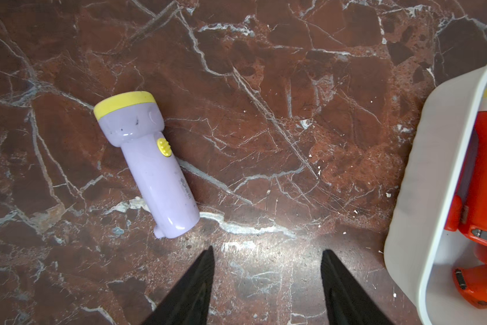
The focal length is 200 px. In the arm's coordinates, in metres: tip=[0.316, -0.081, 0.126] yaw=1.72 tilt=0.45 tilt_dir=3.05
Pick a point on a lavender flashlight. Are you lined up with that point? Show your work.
Lavender flashlight: pixel (127, 114)
Going straight down, the gripper lands at: (255, 195)
Offset right in the image ≈ -0.102 m
Offset up in the image ≈ 0.075 m
Image right, in the arm's axes = (cos(yaw), sin(yaw)) = (cos(1.72), sin(1.72)) = (-0.149, 0.989)
Image up, in the arm's axes = (-sin(yaw), cos(yaw)) = (-0.989, -0.149)
Move = offset right × image right + offset up × image up = -0.102 × (-0.149, 0.989) + 0.075 × (-0.989, -0.149) = (-0.059, -0.112) m
Target = tip + move = (0.316, -0.081) + (-0.059, -0.112) = (0.257, -0.193) m
Distance to move = √((-0.059)² + (-0.112)²) = 0.127 m
Lined up (within 0.02 m)? 0.127 ≥ 0.02, so no
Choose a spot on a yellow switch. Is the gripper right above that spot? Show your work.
Yellow switch: pixel (162, 143)
Going straight down, the gripper lands at: (255, 195)
Offset right in the image ≈ -0.083 m
Offset up in the image ≈ 0.053 m
Image right, in the arm's axes = (cos(yaw), sin(yaw)) = (cos(1.72), sin(1.72)) = (-0.149, 0.989)
Image up, in the arm's axes = (-sin(yaw), cos(yaw)) = (-0.989, -0.149)
Move = offset right × image right + offset up × image up = -0.083 × (-0.149, 0.989) + 0.053 × (-0.989, -0.149) = (-0.040, -0.090) m
Target = tip + move = (0.316, -0.081) + (-0.040, -0.090) = (0.276, -0.171) m
Distance to move = √((-0.040)² + (-0.090)²) = 0.098 m
Lined up (within 0.02 m)? 0.098 ≥ 0.02, so no
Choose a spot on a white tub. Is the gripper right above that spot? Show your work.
White tub: pixel (422, 249)
Going straight down, the gripper lands at: (255, 195)
Offset right in the image ≈ 0.140 m
Offset up in the image ≈ -0.032 m
Image right, in the arm's axes = (cos(yaw), sin(yaw)) = (cos(1.72), sin(1.72)) = (-0.149, 0.989)
Image up, in the arm's axes = (-sin(yaw), cos(yaw)) = (-0.989, -0.149)
Move = offset right × image right + offset up × image up = 0.140 × (-0.149, 0.989) + (-0.032) × (-0.989, -0.149) = (0.011, 0.143) m
Target = tip + move = (0.316, -0.081) + (0.011, 0.143) = (0.327, 0.062) m
Distance to move = √(0.011² + 0.143²) = 0.143 m
Lined up (within 0.02 m)? 0.143 ≥ 0.02, so no
